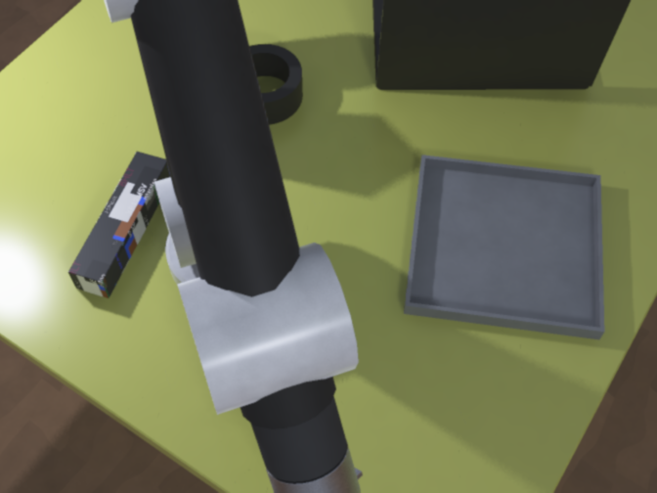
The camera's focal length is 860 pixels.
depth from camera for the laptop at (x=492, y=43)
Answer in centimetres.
115.3 centimeters

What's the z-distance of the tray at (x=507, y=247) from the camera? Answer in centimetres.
110.3 centimeters

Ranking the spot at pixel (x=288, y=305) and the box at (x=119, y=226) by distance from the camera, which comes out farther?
the box at (x=119, y=226)

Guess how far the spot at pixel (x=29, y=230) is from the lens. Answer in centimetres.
111.8 centimeters

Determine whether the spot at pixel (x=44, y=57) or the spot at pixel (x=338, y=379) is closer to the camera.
the spot at pixel (x=338, y=379)

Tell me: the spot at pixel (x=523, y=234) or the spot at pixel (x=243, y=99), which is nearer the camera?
the spot at pixel (x=243, y=99)

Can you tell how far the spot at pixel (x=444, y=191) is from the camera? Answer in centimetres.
114.9 centimeters

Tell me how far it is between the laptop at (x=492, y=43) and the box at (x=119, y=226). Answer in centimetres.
54.6 centimeters

